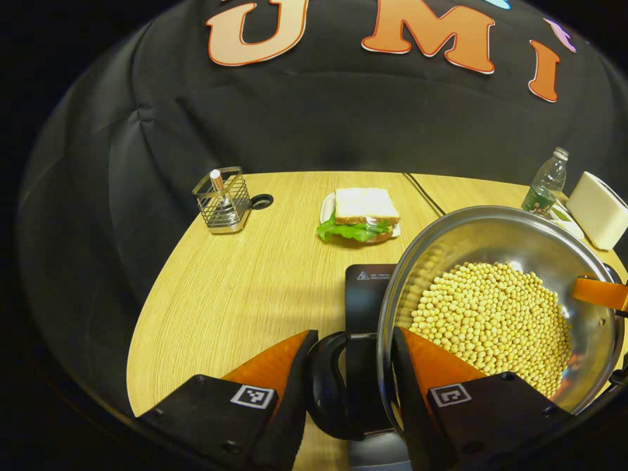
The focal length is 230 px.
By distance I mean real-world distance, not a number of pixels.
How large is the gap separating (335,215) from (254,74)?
495mm

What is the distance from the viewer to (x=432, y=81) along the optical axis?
380 millimetres

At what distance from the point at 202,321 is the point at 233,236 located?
0.608ft

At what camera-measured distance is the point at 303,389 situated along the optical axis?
0.263ft

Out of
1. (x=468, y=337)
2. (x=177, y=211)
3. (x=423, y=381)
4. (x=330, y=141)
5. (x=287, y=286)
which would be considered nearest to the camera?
(x=423, y=381)

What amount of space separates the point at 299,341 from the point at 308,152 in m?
0.585

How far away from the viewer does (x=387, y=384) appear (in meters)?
0.082

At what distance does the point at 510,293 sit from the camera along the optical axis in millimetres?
156

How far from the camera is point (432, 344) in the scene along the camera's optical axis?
0.323 feet

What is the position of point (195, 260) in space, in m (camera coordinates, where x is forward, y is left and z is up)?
(0.352, 0.209, -0.048)

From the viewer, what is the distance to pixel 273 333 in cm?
25.0

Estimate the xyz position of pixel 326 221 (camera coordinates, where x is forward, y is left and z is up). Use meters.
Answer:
(0.375, -0.021, 0.027)

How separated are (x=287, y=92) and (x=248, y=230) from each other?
16.30 inches

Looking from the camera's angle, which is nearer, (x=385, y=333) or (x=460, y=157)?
(x=385, y=333)

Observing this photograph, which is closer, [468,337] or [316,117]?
[468,337]

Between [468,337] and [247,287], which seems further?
[247,287]

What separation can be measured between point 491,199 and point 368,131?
38.1cm

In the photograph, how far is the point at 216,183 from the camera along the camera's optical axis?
0.332 metres

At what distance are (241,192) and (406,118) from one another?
0.460 metres

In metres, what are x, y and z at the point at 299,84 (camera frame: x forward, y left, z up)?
(0.451, 0.056, 0.432)

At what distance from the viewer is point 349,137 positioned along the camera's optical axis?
551mm

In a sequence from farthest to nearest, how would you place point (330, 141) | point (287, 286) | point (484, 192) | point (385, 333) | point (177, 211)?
point (177, 211)
point (330, 141)
point (484, 192)
point (287, 286)
point (385, 333)

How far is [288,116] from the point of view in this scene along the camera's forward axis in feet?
1.719
